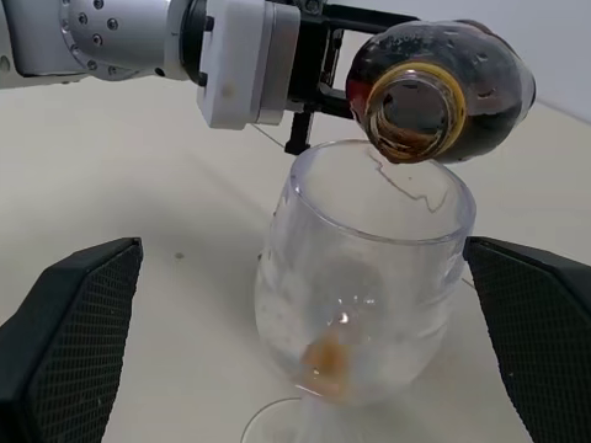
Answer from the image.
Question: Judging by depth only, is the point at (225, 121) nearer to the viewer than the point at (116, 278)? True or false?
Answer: false

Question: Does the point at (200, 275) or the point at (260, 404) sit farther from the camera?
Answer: the point at (200, 275)

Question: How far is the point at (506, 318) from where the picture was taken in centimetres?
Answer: 9.2 cm

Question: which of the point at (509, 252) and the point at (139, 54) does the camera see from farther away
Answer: the point at (139, 54)

